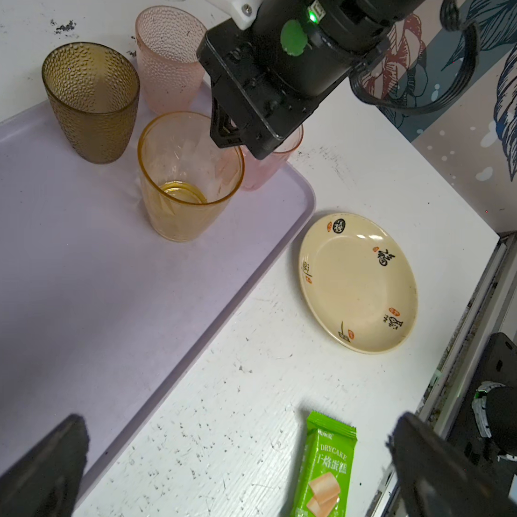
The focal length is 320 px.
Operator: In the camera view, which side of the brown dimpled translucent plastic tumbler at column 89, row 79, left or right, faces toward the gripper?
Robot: right
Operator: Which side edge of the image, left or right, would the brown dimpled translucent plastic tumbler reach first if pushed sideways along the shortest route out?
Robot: left
